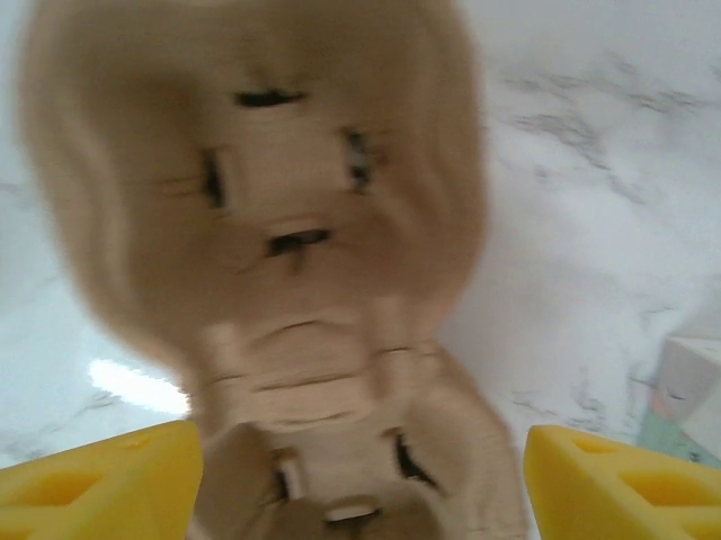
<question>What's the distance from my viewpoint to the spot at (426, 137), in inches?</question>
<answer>4.4 in</answer>
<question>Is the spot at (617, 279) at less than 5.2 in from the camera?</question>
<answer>no</answer>
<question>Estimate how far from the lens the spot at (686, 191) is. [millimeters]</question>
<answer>189 mm</answer>
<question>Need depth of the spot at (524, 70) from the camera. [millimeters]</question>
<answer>177 mm</answer>
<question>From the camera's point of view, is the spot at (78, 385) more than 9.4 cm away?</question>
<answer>yes</answer>
